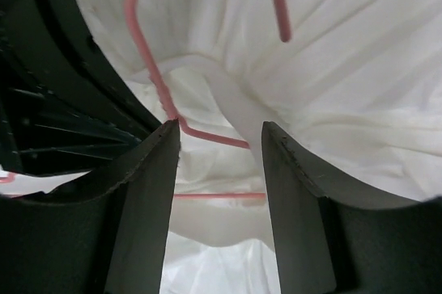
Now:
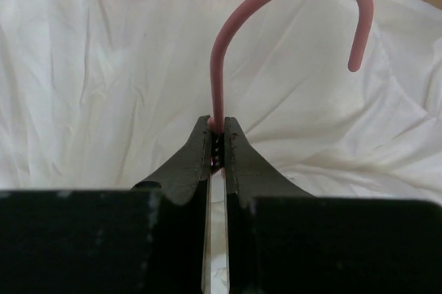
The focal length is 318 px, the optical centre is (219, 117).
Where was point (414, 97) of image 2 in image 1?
out of view
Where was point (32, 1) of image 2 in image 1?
out of view
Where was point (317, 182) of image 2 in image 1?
[389, 158]
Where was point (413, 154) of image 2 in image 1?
out of view
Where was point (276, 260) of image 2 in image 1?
on the gripper
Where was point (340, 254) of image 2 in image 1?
on the gripper
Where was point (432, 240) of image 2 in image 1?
on the gripper
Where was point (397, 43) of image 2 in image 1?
out of view
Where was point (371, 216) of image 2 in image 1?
on the gripper
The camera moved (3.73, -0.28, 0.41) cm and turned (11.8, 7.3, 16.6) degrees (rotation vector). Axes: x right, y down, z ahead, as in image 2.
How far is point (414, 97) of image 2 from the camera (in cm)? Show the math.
Match in image 1: out of view, so can't triangulate
Depth by eye ≈ 26.4 cm
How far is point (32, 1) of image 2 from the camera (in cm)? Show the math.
Match in image 1: out of view, so can't triangulate
Depth by eye ≈ 30.0 cm
